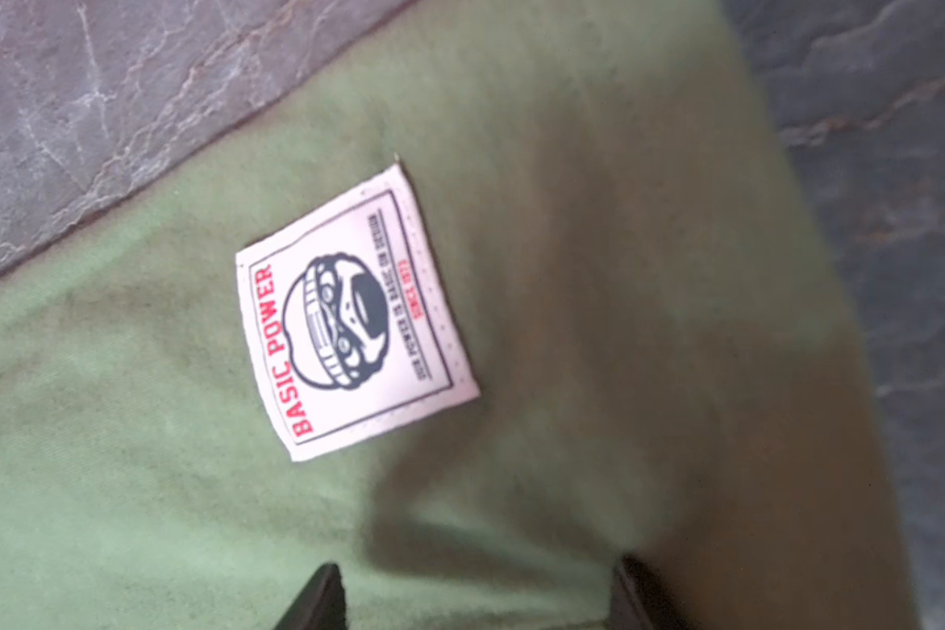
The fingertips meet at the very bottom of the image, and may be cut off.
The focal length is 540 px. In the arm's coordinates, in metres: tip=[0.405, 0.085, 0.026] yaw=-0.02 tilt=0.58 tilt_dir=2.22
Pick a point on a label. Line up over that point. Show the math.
Label: at (355, 311)
Going straight down, the gripper lands at: (482, 572)
Error right in the picture ≈ -0.026 m
Error up in the picture ≈ 0.045 m
Picture right, in the arm's axes = (cos(yaw), sin(yaw)) = (cos(-0.02), sin(-0.02)) = (1.000, -0.020)
Picture up, in the arm's axes = (-sin(yaw), cos(yaw)) = (0.020, 1.000)
Move = error right * picture right + error up * picture up = -0.026 * (1.000, -0.020) + 0.045 * (0.020, 1.000) = (-0.025, 0.046) m
Target = tip + move = (0.405, 0.085) + (-0.025, 0.046) = (0.380, 0.131) m
Distance to move = sqrt((-0.025)^2 + 0.046^2) = 0.052 m
Lined up to begin with (within 0.02 m)? 0.052 >= 0.02, so no
